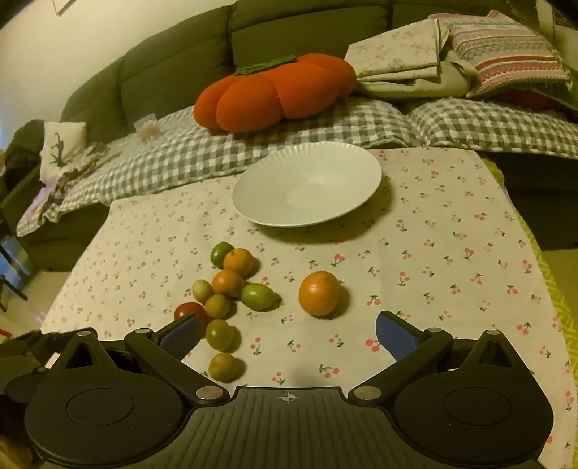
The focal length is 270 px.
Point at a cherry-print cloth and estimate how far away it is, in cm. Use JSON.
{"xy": [438, 249], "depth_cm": 27.2}
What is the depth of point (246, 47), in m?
0.77
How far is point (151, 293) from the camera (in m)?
0.34
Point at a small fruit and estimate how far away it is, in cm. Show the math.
Position in the image: (320, 287)
Edges: (316, 316), (322, 270)
Size in the image = √((322 - 316)² + (316 - 270)²) = 46 px
Actual size ≈ 4.2 cm
Depth = focal length · actual size / size in the image = 270 · 4.2 / 46 = 24.7 cm
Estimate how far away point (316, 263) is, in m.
0.30
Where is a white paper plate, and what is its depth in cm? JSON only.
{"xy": [303, 184], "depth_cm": 41.3}
